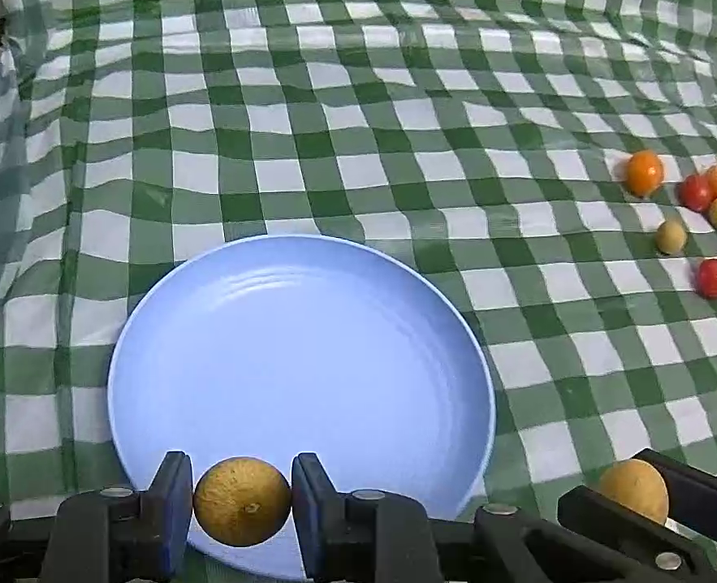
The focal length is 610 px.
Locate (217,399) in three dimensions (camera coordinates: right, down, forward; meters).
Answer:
(-0.072, 0.056, 0.303)

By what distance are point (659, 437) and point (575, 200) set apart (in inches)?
7.69

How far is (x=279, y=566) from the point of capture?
0.803 ft

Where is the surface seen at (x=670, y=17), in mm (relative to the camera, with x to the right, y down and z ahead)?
(424, -354, 660)

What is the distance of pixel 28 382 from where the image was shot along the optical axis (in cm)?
27.8

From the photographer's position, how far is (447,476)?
29.2cm

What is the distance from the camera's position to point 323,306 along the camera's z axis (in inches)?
13.71

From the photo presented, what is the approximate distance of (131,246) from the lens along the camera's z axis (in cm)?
34.6

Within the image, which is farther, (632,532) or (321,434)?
(321,434)

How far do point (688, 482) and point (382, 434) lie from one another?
0.575 ft

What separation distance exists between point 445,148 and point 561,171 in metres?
0.100

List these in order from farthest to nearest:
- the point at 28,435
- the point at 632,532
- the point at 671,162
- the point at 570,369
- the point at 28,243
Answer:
the point at 671,162 → the point at 570,369 → the point at 28,243 → the point at 28,435 → the point at 632,532

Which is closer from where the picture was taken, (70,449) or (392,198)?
(70,449)

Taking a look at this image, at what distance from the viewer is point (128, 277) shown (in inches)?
13.22

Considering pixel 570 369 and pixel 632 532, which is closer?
pixel 632 532

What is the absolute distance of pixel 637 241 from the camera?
0.444 metres

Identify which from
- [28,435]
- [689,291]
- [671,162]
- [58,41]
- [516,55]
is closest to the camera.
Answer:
[28,435]

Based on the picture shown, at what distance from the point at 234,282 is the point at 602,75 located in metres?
0.467

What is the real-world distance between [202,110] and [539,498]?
35.2 cm

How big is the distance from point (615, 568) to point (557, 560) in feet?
0.036

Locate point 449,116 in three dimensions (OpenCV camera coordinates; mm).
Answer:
(78, -143, 483)

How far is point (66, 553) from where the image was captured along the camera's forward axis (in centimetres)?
7.2

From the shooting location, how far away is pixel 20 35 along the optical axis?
445mm
